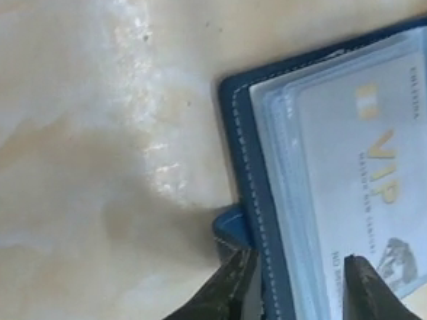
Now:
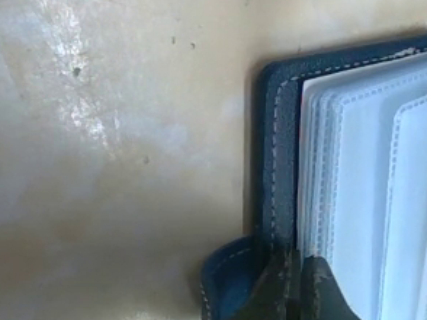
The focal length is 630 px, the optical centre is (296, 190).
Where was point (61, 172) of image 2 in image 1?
[134, 101]
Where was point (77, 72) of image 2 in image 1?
[146, 37]
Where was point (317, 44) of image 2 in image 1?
[310, 39]
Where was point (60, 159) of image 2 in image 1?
[133, 93]
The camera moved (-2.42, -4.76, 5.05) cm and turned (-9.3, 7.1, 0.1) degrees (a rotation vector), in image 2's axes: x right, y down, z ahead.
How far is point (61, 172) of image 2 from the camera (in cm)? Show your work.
In image 1: (134, 101)
Lens distortion: small
Corrected for the turn = (134, 101) rotated by (9.3, -7.1, -0.1) degrees = (39, -13)
Shift in y = -13 - 172 = -185 px
Pixels from centre = -13 - 190 = -203 px
Depth = (focal length · move down - pixels from centre · move ahead) / shift = (630 · (-4.76) - (-203) · 5.05) / (-185) = (-2998.8 - (-1025.15)) / (-185) = -1973.65 / (-185) = 10.7 cm
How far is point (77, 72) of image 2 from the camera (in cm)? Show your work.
In image 1: (146, 37)
Lens distortion: small
Corrected for the turn = (146, 37) rotated by (9.3, -7.1, -0.1) degrees = (49, -85)
Shift in y = -85 - 72 = -157 px
Pixels from centre = -85 - 190 = -275 px
Depth = (focal length · move down - pixels from centre · move ahead) / shift = (630 · (-4.76) - (-275) · 5.05) / (-157) = (-2998.8 - (-1388.75)) / (-157) = -1610.05 / (-157) = 10.3 cm
